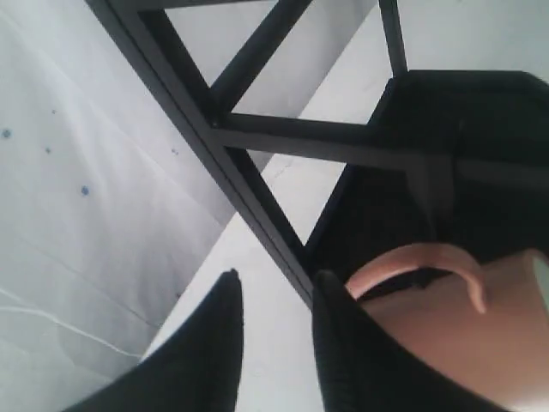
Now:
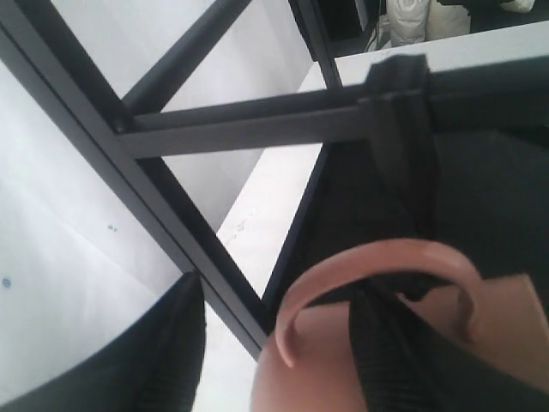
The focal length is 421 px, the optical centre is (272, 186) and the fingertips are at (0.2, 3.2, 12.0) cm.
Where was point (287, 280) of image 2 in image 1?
[327, 234]
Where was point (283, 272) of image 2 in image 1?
[322, 226]
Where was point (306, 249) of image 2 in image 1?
[345, 213]
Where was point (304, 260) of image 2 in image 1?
[342, 221]
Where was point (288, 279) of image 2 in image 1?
[328, 234]
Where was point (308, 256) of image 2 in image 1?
[346, 220]
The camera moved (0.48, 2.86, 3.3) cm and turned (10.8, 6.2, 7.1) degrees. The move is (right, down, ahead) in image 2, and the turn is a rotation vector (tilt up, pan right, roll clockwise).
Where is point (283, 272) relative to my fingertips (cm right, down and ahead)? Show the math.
Same point in image 1: (322, 226)
Lens distortion: small
With the camera's turn undone = (322, 226) rotated by (-10.8, -6.2, -7.1) degrees = (287, 304)
Shift in y = 304 − 272 = 32 px
Pixels from centre = 304 − 186 = 118 px
Depth = (focal length × move down − pixels from centre × move ahead) ÷ shift = (421 × 2.86 − 118 × 3.3) ÷ 32 = (1204.06 − 389.4) ÷ 32 = 814.66 ÷ 32 = 25.5 cm
Right of the camera = (x − centre x) × depth ÷ focal length = (283 − 272) × 25.5 ÷ 421 = 0.7 cm
Down from the camera = (y − centre y) × depth ÷ focal length = (272 − 186) × 25.5 ÷ 421 = 5.2 cm
From the fingertips = (right, down, depth) − fingertips = (0.7, 5.2, 25.5) − (0.2, 3.2, 12.0) = (0.5, 2.0, 13.5) cm
Is that point where the fingertips would close? no
